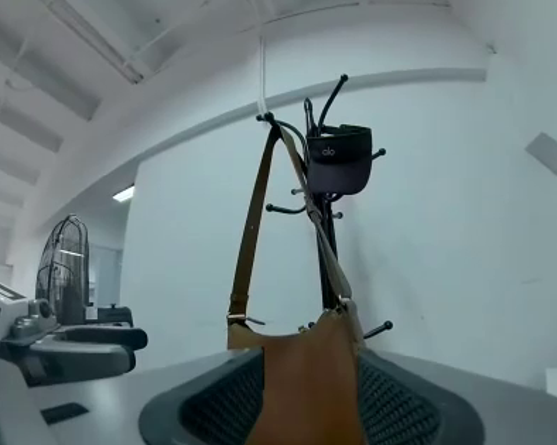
Is the point at column 465, row 96 more in the foreground than the point at column 448, row 235? Yes or no?
No.

Would you say the point at column 139, row 154 is behind the point at column 170, row 286, depth-wise, from the camera's view? Yes or no?
Yes.

Please give distance of the point at column 184, row 117 from the point at column 448, row 235.
63.1 in.

the point at column 184, row 117 vs the point at column 454, row 98, which is further away
The point at column 184, row 117.

Tell me the distance between the point at column 454, row 98 and the point at column 465, row 96.
2.8 in.

Can you tell how far the point at column 214, row 60 is from the camera?
58.5 in.

How far do you reckon the point at column 139, row 154 is from the point at column 214, row 60?
36.3 in.

